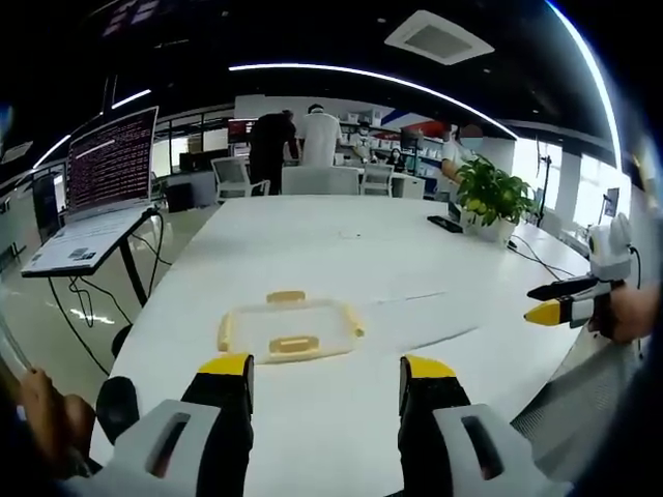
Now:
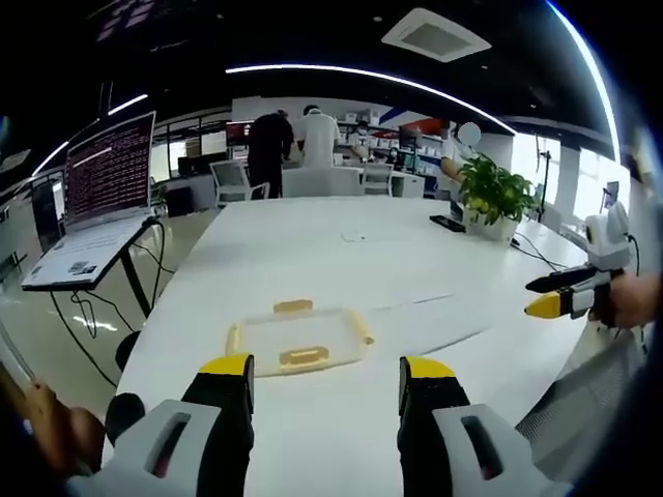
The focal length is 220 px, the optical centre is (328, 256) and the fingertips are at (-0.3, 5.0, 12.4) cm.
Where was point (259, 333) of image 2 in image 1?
[251, 321]
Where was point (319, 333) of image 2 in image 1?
[311, 324]
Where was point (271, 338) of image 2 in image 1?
[263, 326]
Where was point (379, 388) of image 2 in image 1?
[370, 380]
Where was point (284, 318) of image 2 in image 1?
[277, 308]
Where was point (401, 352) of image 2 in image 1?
[394, 346]
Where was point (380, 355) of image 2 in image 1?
[372, 347]
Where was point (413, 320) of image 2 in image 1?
[406, 315]
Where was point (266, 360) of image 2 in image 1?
[259, 351]
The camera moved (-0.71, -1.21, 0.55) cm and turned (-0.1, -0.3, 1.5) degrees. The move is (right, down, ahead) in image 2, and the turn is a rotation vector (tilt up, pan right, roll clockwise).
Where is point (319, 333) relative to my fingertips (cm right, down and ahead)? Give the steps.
Same point in image 1: (311, 324)
Lens distortion: small
With the camera's turn undone = (311, 324) rotated by (0.1, 0.3, -1.5) degrees = (314, 324)
Shift in y = 324 - 333 = -9 px, too small to triangulate
Estimated depth ≈ 31.1 cm
Right of the camera ≈ -1.3 cm
Down from the camera ≈ 11.4 cm
Offset = (right, down, depth) - fingertips = (-1.3, 11.4, 31.1) - (-0.3, 5.0, 12.4) = (-1.0, 6.4, 18.7) cm
Between the fingers? no
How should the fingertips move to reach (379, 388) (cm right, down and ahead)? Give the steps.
Same point in image 1: (370, 380)
Lens distortion: too large to triangulate
Estimated depth ≈ 22.6 cm
Right of the camera ≈ 6.2 cm
Down from the camera ≈ 16.0 cm
Offset = (right, down, depth) - fingertips = (6.2, 16.0, 22.6) - (-0.3, 5.0, 12.4) = (6.5, 11.0, 10.2) cm
Between the fingers? no
